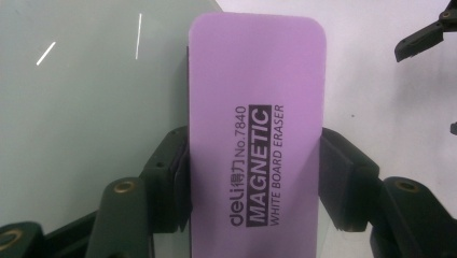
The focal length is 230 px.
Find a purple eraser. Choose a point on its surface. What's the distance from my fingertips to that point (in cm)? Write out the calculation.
Where the fingertips would meet: pixel (248, 144), depth ≈ 11.4 cm
Purple eraser: pixel (258, 53), depth ≈ 7.9 cm
Ahead = object depth − fingertip depth = 7.9 − 11.4 = -3.5 cm
Right of the fingertips ≈ 0.0 cm
Down from the fingertips ≈ -3.3 cm
Distance = √(ahead² + right² + down²) = √((-3.5)² + 0.0² + (-3.3)²) = 4.8 cm
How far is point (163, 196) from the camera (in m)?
0.068
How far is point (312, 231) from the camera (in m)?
0.087
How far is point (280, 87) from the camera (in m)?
0.081
